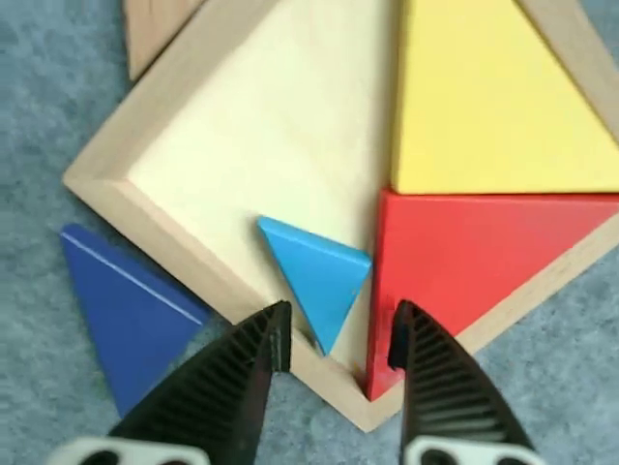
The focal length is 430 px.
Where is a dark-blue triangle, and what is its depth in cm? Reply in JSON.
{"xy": [122, 309], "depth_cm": 12.6}
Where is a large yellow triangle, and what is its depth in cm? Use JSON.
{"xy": [483, 106], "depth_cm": 10.8}
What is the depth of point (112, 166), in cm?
11.3
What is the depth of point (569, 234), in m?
0.121
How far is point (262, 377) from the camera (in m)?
0.102
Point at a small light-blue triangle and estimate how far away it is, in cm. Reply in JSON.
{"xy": [317, 276], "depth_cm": 12.3}
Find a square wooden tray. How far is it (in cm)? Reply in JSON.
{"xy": [145, 221], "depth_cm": 11.7}
